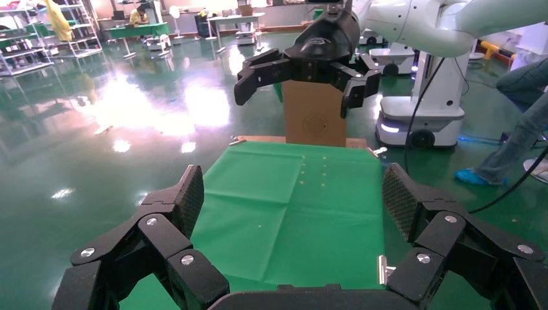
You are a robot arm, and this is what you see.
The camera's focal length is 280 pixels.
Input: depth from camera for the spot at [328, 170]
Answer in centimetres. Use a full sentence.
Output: The camera sees the spot at [328, 170] at a depth of 98.3 centimetres.
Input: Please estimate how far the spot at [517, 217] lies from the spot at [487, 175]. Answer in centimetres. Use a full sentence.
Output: Taking depth into account, the spot at [517, 217] and the spot at [487, 175] are 31.3 centimetres apart.
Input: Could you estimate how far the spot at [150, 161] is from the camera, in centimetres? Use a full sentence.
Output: From where the picture was taken, the spot at [150, 161] is about 253.7 centimetres away.
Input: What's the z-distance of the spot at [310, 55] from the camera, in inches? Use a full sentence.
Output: The spot at [310, 55] is at a depth of 12.7 inches.
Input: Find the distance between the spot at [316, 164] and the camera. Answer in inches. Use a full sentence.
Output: The z-distance from the camera to the spot at [316, 164] is 40.2 inches.
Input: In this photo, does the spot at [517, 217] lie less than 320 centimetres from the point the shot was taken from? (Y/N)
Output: Y.
